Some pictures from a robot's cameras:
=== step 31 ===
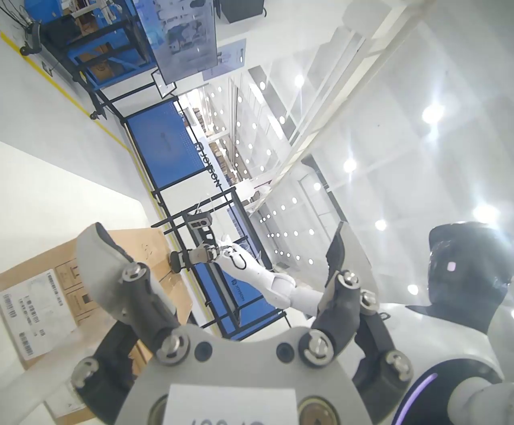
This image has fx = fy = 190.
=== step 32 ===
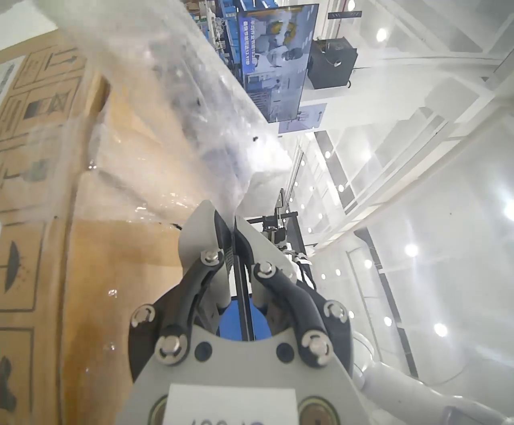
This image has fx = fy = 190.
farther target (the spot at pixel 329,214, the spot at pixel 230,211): the spot at pixel 329,214
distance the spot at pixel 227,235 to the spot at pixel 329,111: 4.37m
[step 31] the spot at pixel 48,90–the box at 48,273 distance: 2.42m
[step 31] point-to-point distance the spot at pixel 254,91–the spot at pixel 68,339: 5.32m
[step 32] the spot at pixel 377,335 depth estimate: 4.63m
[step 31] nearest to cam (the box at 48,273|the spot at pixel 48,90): the box at 48,273
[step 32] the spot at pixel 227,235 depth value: 0.11m
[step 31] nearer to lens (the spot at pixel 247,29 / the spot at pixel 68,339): the spot at pixel 68,339
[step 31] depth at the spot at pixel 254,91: 4.52m
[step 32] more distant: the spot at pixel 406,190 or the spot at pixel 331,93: the spot at pixel 406,190
